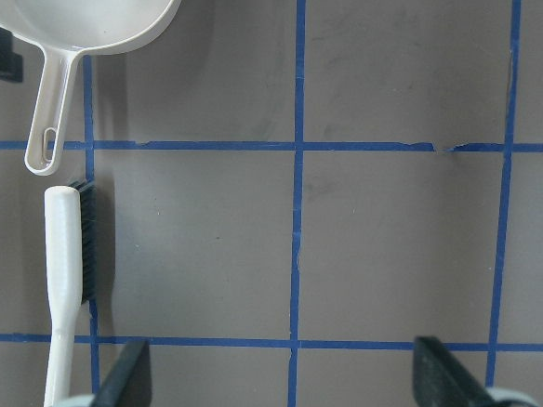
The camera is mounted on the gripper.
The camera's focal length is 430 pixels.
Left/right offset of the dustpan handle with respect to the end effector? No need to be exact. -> In the left-right direction, the dustpan handle is displaced from the claw by 22 centimeters to the left.
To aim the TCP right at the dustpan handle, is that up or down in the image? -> In this camera frame, the fingers aim at the dustpan handle once they move up.
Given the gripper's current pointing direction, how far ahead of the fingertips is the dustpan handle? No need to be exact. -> Moving straight along its axis, the tool tip reaches the level of the dustpan handle after 30 centimeters.
